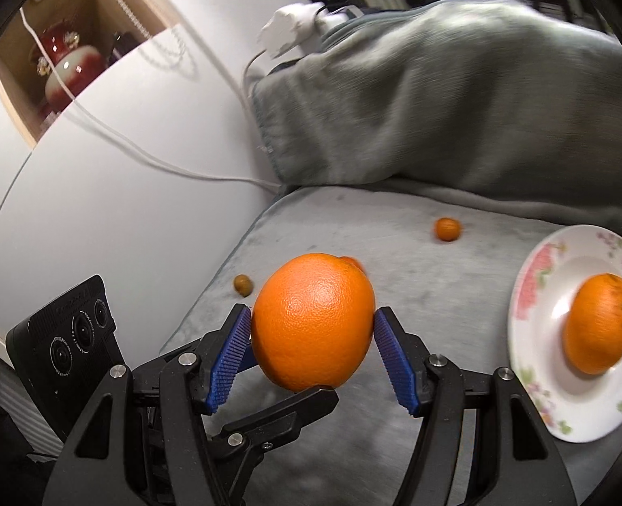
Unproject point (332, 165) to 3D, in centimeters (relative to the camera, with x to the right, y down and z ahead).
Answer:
(3.2, -12.9, 35.5)

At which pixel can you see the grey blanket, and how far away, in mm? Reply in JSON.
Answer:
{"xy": [389, 242], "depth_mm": 271}

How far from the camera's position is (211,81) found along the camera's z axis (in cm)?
31.8

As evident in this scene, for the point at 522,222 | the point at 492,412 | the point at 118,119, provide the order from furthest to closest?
the point at 118,119, the point at 522,222, the point at 492,412

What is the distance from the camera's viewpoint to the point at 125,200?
284 millimetres

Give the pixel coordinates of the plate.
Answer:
[539,283]

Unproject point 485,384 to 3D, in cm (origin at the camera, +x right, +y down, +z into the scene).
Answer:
(6.2, 4.7, 6.3)

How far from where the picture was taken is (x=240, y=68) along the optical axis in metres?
0.33

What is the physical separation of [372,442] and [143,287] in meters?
0.37

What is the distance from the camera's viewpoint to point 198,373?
7.2 centimetres

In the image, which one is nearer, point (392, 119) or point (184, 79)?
point (392, 119)

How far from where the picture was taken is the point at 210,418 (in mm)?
234

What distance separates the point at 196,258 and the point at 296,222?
0.18 meters

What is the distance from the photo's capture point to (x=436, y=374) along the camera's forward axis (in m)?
0.07

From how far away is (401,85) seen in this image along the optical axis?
0.18 meters

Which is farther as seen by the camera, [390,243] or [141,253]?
[141,253]

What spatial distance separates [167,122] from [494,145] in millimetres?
424

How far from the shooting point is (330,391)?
0.10m

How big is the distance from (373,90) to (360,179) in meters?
0.14
